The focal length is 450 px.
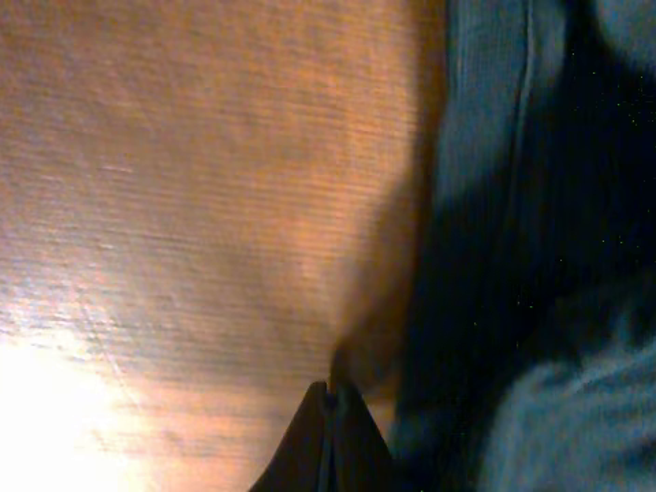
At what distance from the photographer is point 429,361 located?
0.334 feet

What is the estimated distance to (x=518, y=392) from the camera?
10.1cm

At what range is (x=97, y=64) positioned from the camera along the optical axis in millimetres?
83

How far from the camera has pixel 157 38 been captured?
8.2cm

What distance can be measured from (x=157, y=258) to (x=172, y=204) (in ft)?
0.04

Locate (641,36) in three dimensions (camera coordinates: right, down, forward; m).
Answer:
(0.061, -0.041, 0.084)

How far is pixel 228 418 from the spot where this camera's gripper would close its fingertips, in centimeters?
2.6

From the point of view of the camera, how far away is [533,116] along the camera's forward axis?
89 mm

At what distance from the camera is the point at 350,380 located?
10.2 cm

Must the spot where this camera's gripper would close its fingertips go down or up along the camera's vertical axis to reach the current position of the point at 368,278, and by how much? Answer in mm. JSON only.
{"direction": "up", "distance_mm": 27}

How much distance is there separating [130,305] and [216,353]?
0.02 meters

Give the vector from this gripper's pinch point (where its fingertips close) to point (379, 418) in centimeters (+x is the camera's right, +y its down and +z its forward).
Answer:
(1.1, 0.7, 1.0)

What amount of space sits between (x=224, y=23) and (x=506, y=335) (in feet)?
0.29

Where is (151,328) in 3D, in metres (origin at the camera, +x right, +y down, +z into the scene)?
(-0.038, 0.018, 0.097)

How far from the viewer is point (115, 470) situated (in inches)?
4.19

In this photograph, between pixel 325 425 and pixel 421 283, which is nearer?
pixel 325 425

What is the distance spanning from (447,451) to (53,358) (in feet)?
0.31

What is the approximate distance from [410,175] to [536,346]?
4.9 cm

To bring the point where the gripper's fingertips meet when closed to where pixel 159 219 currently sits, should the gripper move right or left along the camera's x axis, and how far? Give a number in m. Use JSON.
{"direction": "left", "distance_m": 0.035}

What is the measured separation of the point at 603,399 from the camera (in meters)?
0.11

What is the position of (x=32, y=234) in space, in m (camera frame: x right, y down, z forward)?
(-0.060, -0.002, 0.091)

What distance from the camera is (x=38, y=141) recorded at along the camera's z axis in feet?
0.28

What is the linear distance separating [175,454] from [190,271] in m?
0.05

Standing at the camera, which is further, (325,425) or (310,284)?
(310,284)
